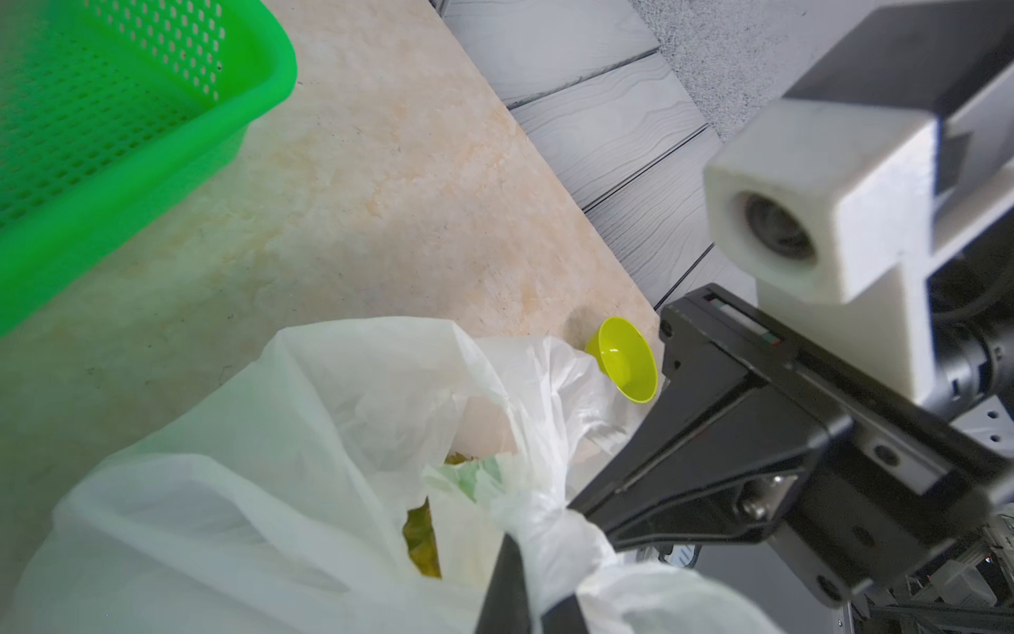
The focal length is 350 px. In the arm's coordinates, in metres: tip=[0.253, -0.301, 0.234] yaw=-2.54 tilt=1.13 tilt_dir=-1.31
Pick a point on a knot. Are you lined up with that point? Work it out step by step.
Knot: at (544, 528)
Going straight down, the gripper lands at: (519, 536)
Gap right in the picture ~ -0.002 m
Gap up in the picture ~ 0.000 m
Picture right, in the arm's axes = (cos(yaw), sin(yaw)) = (cos(-2.54), sin(-2.54)) = (-0.824, -0.566)
Picture up, in the arm's axes = (-sin(yaw), cos(yaw)) = (0.566, -0.824)
Move = gap right * picture right + gap up * picture up = -0.002 * (-0.824, -0.566) + 0.000 * (0.566, -0.824) = (0.002, 0.001) m
Goal = tip + move = (0.253, -0.301) + (0.002, 0.001) = (0.255, -0.300) m
Length of the move = sqrt(0.002**2 + 0.001**2) = 0.002 m
Lined up (within 0.02 m)? 0.002 < 0.02, so yes
